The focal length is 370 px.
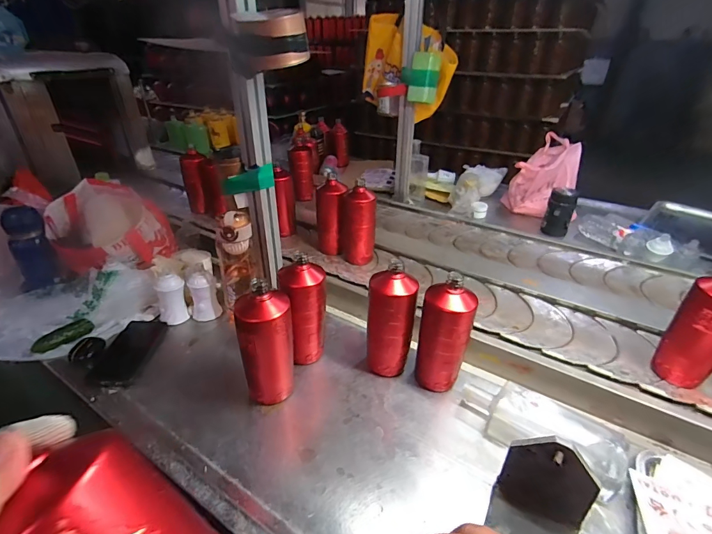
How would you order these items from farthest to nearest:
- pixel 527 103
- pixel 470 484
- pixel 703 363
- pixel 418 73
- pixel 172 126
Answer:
pixel 172 126 → pixel 527 103 → pixel 418 73 → pixel 703 363 → pixel 470 484

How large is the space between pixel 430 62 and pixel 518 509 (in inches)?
42.05

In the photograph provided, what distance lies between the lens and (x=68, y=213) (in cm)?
87.5

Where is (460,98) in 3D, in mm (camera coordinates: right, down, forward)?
(563, -911, 1987)

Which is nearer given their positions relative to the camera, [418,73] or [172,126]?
[418,73]

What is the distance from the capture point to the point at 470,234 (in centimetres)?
111.9

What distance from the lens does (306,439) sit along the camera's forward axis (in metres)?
0.560

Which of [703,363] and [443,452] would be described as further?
[703,363]

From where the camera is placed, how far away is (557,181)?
120.1 centimetres

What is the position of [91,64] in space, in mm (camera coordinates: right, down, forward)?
(-982, -754, 1370)

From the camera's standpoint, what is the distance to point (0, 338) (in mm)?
667

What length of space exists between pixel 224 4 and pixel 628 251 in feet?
3.706

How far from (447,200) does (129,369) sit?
1068 mm

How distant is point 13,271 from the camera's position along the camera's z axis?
0.809 m

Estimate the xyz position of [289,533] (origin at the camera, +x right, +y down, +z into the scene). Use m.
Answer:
(-0.079, 0.318, 0.439)

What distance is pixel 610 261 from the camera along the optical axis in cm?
95.4

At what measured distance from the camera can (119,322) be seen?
0.736 m

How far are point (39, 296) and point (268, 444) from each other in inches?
24.78

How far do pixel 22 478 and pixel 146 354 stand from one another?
0.591 m

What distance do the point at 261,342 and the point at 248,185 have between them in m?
0.335

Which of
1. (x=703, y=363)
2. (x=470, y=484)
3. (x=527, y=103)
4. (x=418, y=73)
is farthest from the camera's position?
(x=527, y=103)

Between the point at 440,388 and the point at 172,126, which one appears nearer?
the point at 440,388

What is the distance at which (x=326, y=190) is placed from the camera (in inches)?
36.48
